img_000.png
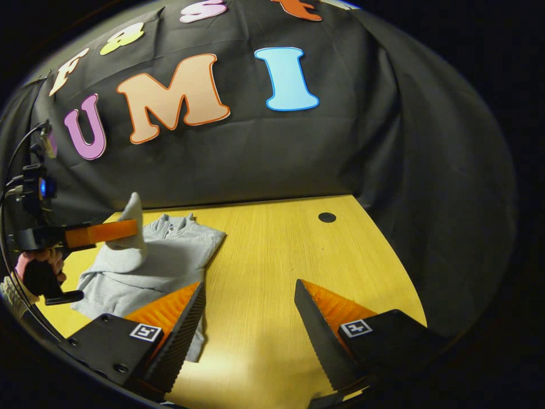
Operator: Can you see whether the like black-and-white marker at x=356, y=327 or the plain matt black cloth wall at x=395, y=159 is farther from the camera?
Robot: the plain matt black cloth wall
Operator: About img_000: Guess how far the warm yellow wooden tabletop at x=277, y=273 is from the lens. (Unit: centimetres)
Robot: approximately 39.3 cm
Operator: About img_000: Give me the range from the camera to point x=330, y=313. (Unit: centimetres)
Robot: approximately 9.3 cm
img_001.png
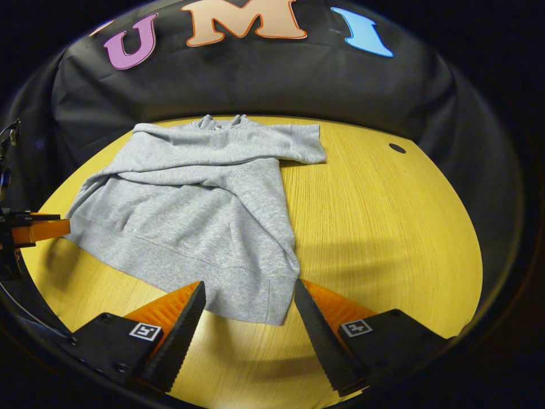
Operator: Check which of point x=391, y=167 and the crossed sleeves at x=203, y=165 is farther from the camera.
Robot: point x=391, y=167
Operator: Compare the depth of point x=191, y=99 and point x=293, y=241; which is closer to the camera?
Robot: point x=293, y=241
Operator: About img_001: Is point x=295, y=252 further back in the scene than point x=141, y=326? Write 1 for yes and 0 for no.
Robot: 1
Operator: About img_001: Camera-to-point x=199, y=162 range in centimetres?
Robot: approximately 29.2 cm
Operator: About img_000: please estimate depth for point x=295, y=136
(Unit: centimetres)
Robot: approximately 56.2 cm
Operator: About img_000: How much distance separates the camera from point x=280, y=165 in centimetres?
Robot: approximately 61.1 cm
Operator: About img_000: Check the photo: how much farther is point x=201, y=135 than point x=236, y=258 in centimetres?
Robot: approximately 9.1 cm
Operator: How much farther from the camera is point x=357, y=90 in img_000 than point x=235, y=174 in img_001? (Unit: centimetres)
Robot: 20.5 cm
